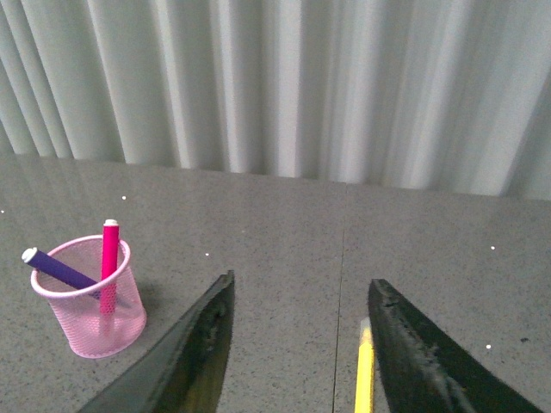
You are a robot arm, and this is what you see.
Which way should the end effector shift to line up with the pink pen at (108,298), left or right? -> Left
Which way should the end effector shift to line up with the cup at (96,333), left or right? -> Left
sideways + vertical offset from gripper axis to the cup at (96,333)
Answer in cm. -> 17.6 cm left / 19.1 cm down
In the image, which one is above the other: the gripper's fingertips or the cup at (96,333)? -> The gripper's fingertips
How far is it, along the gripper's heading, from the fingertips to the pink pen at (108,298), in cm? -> 15.0 cm
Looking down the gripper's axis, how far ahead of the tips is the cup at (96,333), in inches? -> 5.6 in
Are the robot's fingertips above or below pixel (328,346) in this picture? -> Above
